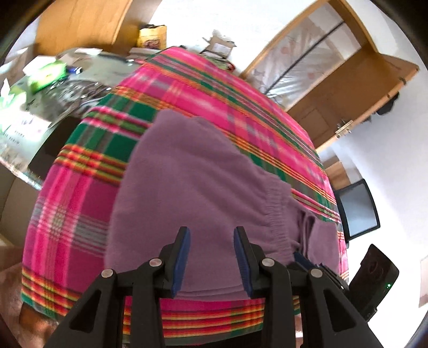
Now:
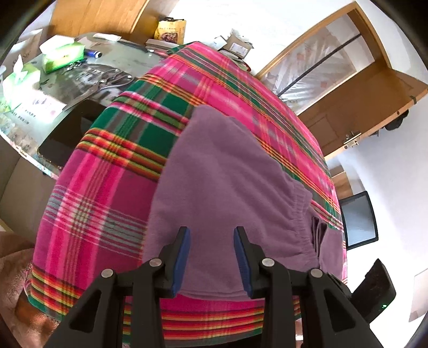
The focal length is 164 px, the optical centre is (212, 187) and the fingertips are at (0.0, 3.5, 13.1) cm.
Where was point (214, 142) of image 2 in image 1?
[172, 144]
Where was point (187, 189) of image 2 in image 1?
[141, 191]
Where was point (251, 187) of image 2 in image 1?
[215, 185]
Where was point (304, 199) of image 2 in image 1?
[280, 191]
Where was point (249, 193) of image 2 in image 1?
[213, 191]
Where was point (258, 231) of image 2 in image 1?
[224, 228]
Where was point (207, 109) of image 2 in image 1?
[168, 112]
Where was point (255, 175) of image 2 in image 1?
[219, 171]
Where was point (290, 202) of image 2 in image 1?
[264, 197]
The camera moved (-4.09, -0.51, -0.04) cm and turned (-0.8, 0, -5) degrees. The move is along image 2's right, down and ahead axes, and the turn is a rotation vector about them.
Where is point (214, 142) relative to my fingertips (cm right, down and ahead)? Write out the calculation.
Match in image 1: (172, 144)
Lens distortion: small
With the camera's turn undone = (172, 144) rotated by (0.8, 0, 5) degrees = (176, 138)
Shift in x = 176 - 214 = -38 px
Pixels from centre = 176 - 212 = -36 px
Depth = (focal length · move right - pixels from centre · move ahead) / shift = (164 · (-4.09) - (-36) · (-0.04)) / (-38) = (-670.76 - 1.44) / (-38) = -672.2 / (-38) = 17.7 cm
Right of the camera = (x - centre x) · depth / focal length = (214 - 212) · 17.7 / 164 = 0.2 cm
Down from the camera = (y - centre y) · depth / focal length = (142 - 187) · 17.7 / 164 = -4.9 cm
From the fingertips = (right, down, depth) - fingertips = (0.2, -4.9, 17.7) - (0.0, 3.5, 13.1) = (0.2, -8.4, 4.6) cm
Would the fingertips close on that exact spot? no
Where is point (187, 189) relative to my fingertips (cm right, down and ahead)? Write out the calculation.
Match in image 1: (141, 191)
Lens distortion: too large to triangulate
Depth by eye ≈ 14.1 cm
Right of the camera = (x - centre x) · depth / focal length = (187 - 212) · 14.1 / 164 = -2.1 cm
Down from the camera = (y - centre y) · depth / focal length = (189 - 187) · 14.1 / 164 = 0.2 cm
From the fingertips = (right, down, depth) - fingertips = (-2.1, 0.2, 14.1) - (0.0, 3.5, 13.1) = (-2.1, -3.3, 1.0) cm
Would the fingertips close on that exact spot? no
